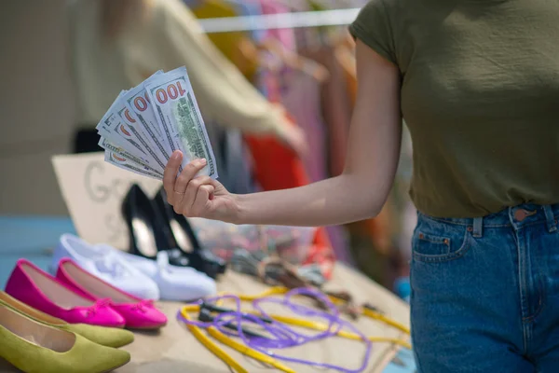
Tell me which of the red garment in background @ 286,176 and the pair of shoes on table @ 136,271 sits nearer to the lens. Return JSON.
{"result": "pair of shoes on table"}

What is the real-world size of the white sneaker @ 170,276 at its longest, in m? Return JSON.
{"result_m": 0.25}

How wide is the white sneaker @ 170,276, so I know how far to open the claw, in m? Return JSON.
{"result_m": 0.07}

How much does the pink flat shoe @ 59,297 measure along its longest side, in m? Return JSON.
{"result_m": 0.23}

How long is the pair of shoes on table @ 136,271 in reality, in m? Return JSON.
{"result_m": 0.33}

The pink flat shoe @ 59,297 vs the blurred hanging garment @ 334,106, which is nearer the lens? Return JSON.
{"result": "pink flat shoe"}

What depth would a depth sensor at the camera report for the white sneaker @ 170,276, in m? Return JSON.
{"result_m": 2.14}

